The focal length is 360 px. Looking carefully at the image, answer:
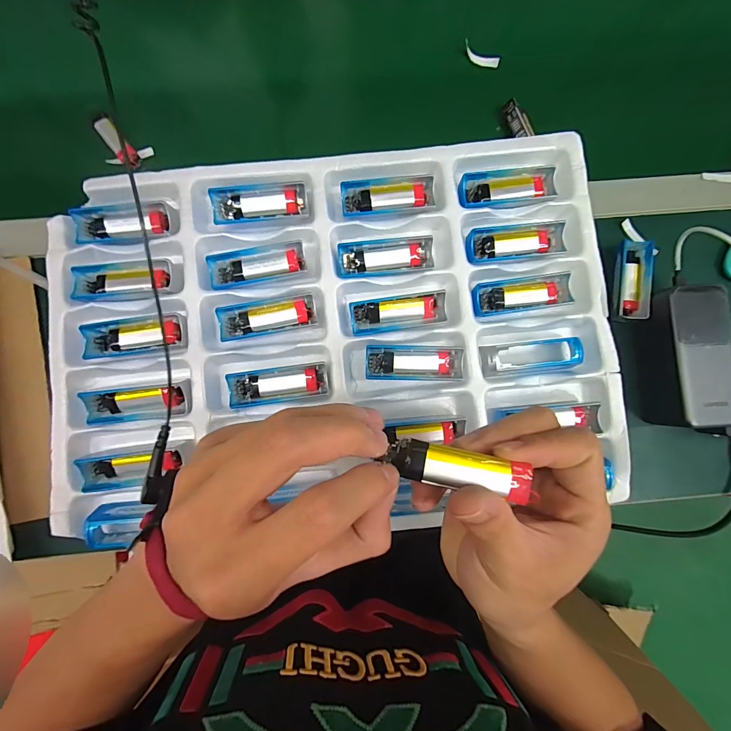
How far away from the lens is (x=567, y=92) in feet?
2.967

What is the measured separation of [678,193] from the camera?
1.224ft

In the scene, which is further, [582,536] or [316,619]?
[316,619]

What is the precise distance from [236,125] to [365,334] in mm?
957

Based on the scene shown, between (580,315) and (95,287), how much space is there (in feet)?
1.327

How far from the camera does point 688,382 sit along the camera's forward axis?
1.050 ft

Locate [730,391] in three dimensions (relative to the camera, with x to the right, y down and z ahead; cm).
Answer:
(32.4, 2.3, 32.0)

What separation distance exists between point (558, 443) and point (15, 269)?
1.699 ft

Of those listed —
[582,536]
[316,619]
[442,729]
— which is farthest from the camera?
[316,619]

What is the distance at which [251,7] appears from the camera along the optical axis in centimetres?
78.9

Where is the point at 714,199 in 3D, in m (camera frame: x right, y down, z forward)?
(0.365, -0.174, 0.377)

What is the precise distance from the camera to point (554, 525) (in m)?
0.170

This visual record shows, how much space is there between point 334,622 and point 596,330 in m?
0.311

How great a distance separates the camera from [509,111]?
382 mm

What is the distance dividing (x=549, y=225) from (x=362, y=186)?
164mm

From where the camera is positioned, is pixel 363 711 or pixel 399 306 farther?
pixel 399 306

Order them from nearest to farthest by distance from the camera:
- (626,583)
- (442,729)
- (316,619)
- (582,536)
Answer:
1. (582,536)
2. (442,729)
3. (316,619)
4. (626,583)

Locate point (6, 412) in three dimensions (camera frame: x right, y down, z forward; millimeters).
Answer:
(-360, 47, 361)

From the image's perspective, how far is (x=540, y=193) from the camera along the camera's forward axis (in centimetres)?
31.2

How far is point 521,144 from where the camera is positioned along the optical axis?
1.024 feet

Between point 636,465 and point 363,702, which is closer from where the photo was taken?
point 363,702

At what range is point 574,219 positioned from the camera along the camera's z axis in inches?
12.18

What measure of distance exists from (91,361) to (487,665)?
0.384 metres
